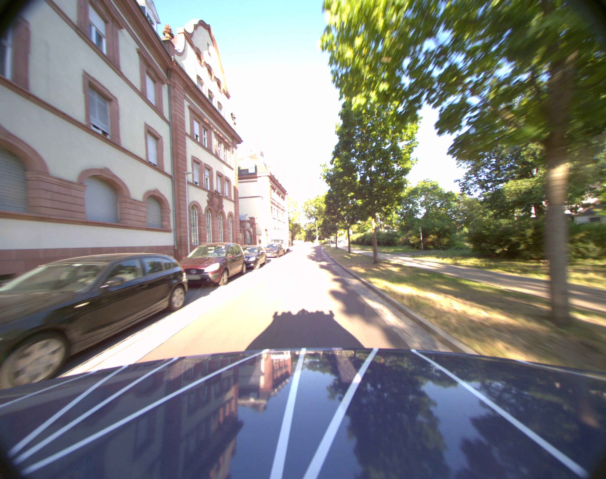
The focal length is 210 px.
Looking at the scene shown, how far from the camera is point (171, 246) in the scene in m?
15.9

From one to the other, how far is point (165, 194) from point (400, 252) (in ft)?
63.8

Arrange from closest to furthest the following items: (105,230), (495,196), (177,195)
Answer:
(105,230), (177,195), (495,196)

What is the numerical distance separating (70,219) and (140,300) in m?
7.89

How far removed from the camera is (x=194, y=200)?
18469 mm

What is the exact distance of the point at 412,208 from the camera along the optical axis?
71781 mm

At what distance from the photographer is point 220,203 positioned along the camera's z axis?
22.9 metres

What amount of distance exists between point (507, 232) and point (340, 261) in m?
9.14

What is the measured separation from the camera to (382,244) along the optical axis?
28.1 m

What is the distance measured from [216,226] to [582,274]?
23562mm

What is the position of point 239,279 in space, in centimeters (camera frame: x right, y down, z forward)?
(-300, 176, 993)

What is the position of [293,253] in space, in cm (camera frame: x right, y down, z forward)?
(-155, 160, 2955)

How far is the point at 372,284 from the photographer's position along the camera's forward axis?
751 centimetres

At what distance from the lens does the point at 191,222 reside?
1836 centimetres

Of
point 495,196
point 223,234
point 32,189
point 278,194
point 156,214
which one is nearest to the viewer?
point 32,189

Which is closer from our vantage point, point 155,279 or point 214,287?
point 155,279

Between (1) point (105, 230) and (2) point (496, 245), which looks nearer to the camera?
(2) point (496, 245)

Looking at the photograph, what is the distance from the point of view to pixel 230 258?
8653mm

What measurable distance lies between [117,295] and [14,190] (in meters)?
7.98

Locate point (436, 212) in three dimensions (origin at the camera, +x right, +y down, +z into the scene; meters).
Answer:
(43.37, -9.41, 69.56)

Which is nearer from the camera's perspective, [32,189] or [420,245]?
[32,189]

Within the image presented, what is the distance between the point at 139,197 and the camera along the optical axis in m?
12.6

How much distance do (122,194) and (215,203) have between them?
10.6 meters
